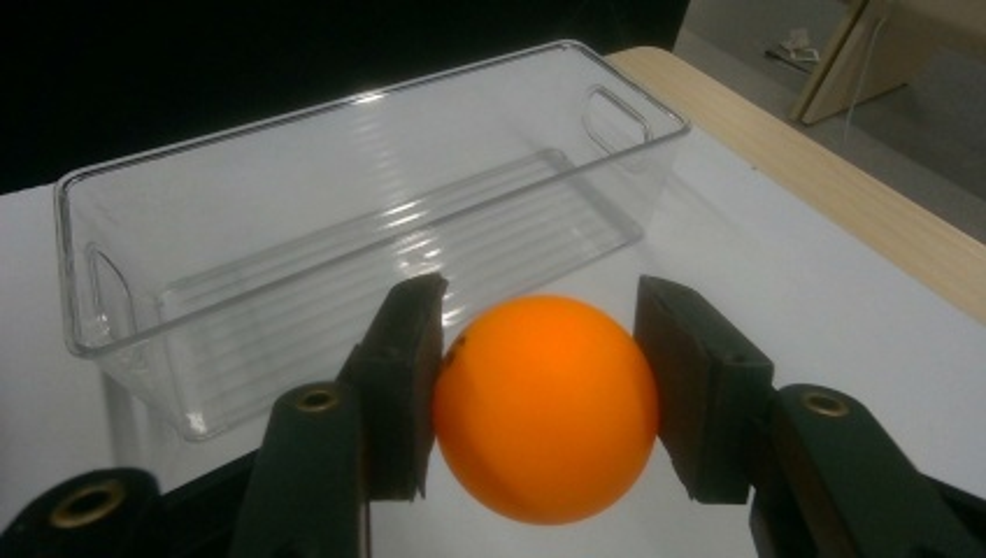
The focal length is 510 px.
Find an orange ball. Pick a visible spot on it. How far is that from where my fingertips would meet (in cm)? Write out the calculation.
Where the fingertips would meet: at (532, 308), depth ≈ 11.2 cm
Orange ball: at (545, 389), depth ≈ 7.8 cm
Ahead = object depth - fingertip depth = 7.8 - 11.2 = -3.4 cm
Right of the fingertips ≈ -0.1 cm
Down from the fingertips ≈ 1.1 cm
Distance = sqrt(ahead^2 + right^2 + down^2) = sqrt((-3.4)^2 + (-0.1)^2 + 1.1^2) = 3.6 cm
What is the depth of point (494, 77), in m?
0.273
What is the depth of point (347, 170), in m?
0.268
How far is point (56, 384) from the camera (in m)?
0.222
